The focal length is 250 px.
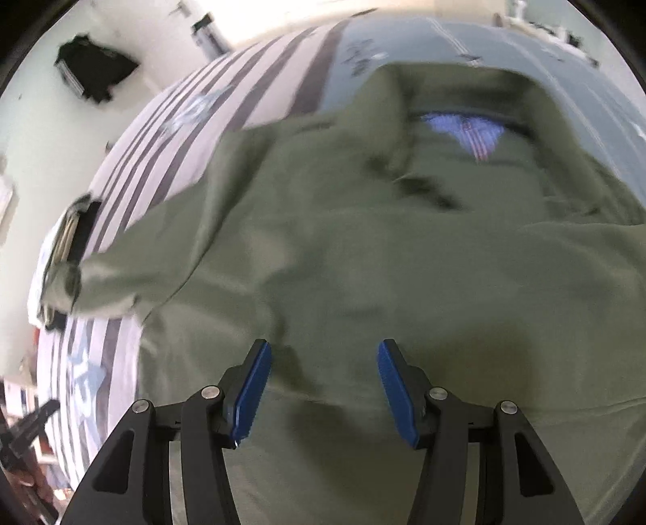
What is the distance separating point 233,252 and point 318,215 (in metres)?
0.060

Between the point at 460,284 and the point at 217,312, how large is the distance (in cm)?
13.9

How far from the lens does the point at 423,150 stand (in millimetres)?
150

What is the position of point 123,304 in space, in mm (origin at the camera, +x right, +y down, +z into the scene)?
(-167, 25, 161)

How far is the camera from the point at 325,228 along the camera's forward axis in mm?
143

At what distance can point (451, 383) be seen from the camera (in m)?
0.100

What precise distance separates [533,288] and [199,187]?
256mm

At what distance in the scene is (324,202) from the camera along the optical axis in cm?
15.0

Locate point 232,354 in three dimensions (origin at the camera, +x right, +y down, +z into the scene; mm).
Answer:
(-51, 46, 131)

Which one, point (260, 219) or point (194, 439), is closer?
point (194, 439)

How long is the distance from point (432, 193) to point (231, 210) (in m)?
0.138

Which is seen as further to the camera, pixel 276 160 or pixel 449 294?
pixel 276 160

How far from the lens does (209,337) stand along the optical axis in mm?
136

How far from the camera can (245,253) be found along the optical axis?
0.152 m

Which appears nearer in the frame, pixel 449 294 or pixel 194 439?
pixel 194 439

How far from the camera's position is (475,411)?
60 mm

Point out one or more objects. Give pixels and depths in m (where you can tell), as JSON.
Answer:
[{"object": "olive green polo shirt", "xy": [363, 250], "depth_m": 0.134}, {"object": "dark garment", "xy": [93, 73]}]

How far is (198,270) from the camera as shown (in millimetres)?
157
